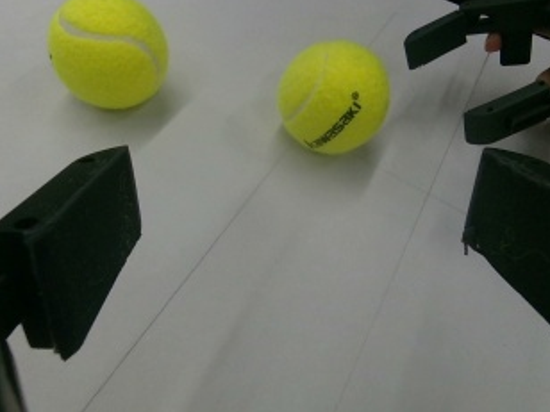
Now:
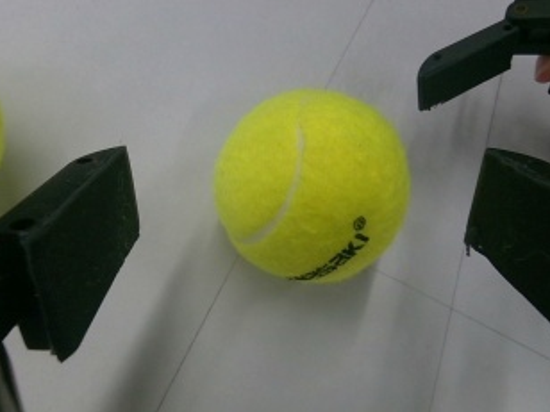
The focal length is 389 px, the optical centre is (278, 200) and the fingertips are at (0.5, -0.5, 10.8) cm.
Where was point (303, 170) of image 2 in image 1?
[326, 67]
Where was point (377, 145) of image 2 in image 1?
[366, 58]
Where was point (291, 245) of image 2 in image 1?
[318, 107]
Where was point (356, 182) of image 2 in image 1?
[353, 72]
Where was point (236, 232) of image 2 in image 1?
[289, 110]
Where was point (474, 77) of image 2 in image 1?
[442, 47]
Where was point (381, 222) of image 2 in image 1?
[368, 98]
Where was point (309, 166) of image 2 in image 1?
[328, 66]
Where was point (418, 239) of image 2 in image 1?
[408, 155]
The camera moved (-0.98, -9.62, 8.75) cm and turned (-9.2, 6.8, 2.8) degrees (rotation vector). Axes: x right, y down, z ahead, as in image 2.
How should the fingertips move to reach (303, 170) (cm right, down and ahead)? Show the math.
Match in image 1: (326, 67)
Lens distortion: small
With the camera's turn undone = (326, 67) rotated by (9.2, -6.8, -2.8) degrees = (273, -8)
Disparity in y = -8 - 170 = -178 px
Pixels from centre = -8 - 200 = -208 px
Depth = (focal length * move down - pixels from centre * move ahead) / disparity = (389 * (-9.62) - (-208) * 8.75) / (-178) = (-3742.18 - (-1820)) / (-178) = -1922.18 / (-178) = 10.8 cm
Right of the camera = (x - centre x) * depth / focal length = (303 - 278) * 10.8 / 389 = 0.7 cm
Down from the camera = (y - centre y) * depth / focal length = (170 - 200) * 10.8 / 389 = -0.8 cm
From the fingertips = (right, down, depth) - fingertips = (0.7, -0.8, 10.8) - (0.5, -0.5, 10.8) = (0.2, -0.3, 0.0) cm
Between the fingers? yes
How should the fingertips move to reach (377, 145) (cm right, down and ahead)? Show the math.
Match in image 1: (366, 58)
Lens distortion: small
With the camera's turn undone = (366, 58) rotated by (9.2, -6.8, -2.8) degrees = (314, -18)
Disparity in y = -18 - 145 = -163 px
Pixels from centre = -18 - 200 = -218 px
Depth = (focal length * move down - pixels from centre * move ahead) / disparity = (389 * (-9.62) - (-218) * 8.75) / (-163) = (-3742.18 - (-1907.5)) / (-163) = -1834.68 / (-163) = 11.3 cm
Right of the camera = (x - centre x) * depth / focal length = (377 - 278) * 11.3 / 389 = 2.9 cm
Down from the camera = (y - centre y) * depth / focal length = (145 - 200) * 11.3 / 389 = -1.6 cm
From the fingertips = (right, down, depth) - fingertips = (2.9, -1.6, 11.3) - (0.5, -0.5, 10.8) = (2.4, -1.1, 0.5) cm
Between the fingers? maybe
